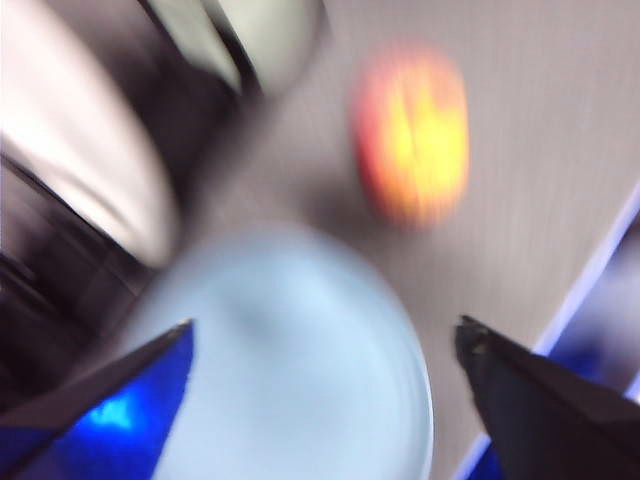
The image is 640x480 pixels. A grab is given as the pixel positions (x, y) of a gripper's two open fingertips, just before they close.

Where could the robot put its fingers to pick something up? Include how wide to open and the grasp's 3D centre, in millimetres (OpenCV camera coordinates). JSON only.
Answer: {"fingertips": [[349, 159], [480, 127]], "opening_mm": 76, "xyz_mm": [50, -57, 266]}

